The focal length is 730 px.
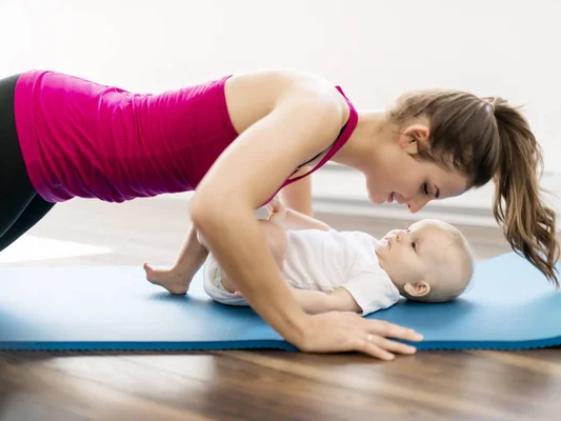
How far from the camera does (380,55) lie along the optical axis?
341cm

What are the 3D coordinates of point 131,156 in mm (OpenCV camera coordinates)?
(-320, -116, 1564)

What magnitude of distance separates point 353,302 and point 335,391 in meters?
0.44

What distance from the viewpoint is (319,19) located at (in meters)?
3.55

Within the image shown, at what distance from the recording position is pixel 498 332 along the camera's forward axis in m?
1.55

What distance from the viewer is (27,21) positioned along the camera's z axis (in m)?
4.59

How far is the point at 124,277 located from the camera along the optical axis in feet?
6.67

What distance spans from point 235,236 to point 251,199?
0.07 metres

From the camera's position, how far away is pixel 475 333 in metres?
1.54

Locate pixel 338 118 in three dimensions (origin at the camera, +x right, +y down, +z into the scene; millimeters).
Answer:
(113, -180, 1434)

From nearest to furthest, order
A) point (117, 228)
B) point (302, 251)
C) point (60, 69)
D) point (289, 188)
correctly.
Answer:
point (302, 251) → point (289, 188) → point (117, 228) → point (60, 69)

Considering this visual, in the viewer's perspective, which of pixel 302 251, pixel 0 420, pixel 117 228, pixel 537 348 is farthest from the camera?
pixel 117 228

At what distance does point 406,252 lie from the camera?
1.75m

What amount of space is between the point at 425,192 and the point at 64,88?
0.83m

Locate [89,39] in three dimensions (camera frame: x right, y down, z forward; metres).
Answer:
(-1.14, -1.03, 4.38)

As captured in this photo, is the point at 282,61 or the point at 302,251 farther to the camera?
the point at 282,61

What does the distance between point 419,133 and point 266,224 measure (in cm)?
44

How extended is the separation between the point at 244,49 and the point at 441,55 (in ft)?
3.46

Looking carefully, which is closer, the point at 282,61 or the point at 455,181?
the point at 455,181

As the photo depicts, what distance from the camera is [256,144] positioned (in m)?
1.26

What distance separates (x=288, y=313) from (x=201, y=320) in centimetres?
34

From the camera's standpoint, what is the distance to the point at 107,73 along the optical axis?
14.2 feet

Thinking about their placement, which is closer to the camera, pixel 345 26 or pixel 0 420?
pixel 0 420
